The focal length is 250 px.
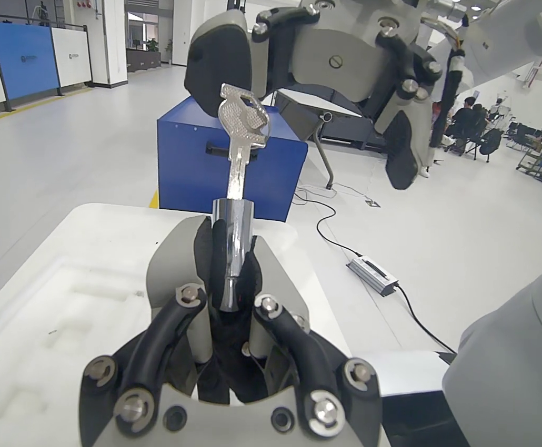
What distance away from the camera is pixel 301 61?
17.6 cm

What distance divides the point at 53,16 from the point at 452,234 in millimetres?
7606

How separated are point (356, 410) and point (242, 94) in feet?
0.47

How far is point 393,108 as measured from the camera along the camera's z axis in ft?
0.49

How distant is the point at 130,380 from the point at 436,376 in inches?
36.26

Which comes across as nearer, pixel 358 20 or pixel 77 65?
pixel 358 20

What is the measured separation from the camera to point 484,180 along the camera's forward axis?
4521 mm

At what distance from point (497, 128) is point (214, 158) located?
6.58 m

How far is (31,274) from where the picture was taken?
1.203 feet

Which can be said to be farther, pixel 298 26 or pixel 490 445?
pixel 490 445

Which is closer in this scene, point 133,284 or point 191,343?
point 191,343

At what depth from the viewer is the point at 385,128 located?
0.526 feet

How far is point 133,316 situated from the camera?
346mm

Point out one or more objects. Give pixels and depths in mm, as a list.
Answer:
- silver key (242, 134): 136 mm
- white foam tray (40, 328): 285 mm
- blue cabinet (277, 170): 727 mm
- lock (232, 244): 109 mm

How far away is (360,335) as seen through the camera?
123.4cm

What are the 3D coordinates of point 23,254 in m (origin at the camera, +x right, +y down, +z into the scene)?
(-1.287, 0.152, 1.092)

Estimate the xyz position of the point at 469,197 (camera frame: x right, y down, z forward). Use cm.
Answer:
(252.4, -32.2, 351.1)

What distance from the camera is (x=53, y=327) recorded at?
0.29 m
